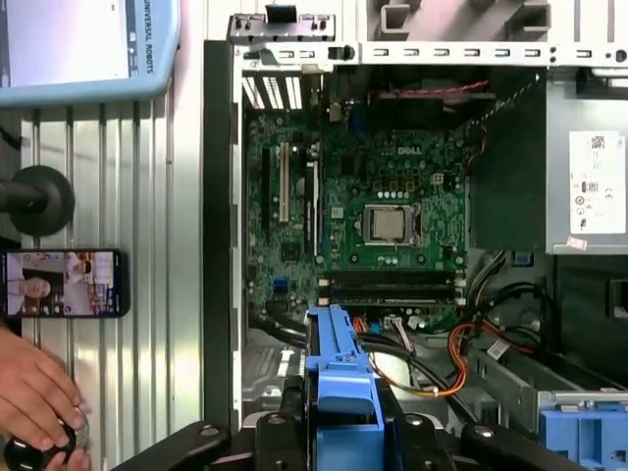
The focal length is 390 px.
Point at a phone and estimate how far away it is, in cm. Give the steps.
Pixel: (64, 283)
Opposite edges: (63, 249), (65, 317)
Span in pixels = √((65 - 63)² + (317 - 249)²) = 68 px
Actual span ≈ 7.8 cm
Depth = focal length · actual span / span in pixels = 390 · 7.8 / 68 = 44.7 cm
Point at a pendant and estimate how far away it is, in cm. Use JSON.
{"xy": [79, 44], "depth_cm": 41.9}
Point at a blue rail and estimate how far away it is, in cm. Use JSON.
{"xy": [339, 377], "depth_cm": 13.0}
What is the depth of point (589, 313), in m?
0.39
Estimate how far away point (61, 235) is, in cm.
45.3
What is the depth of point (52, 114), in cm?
45.1
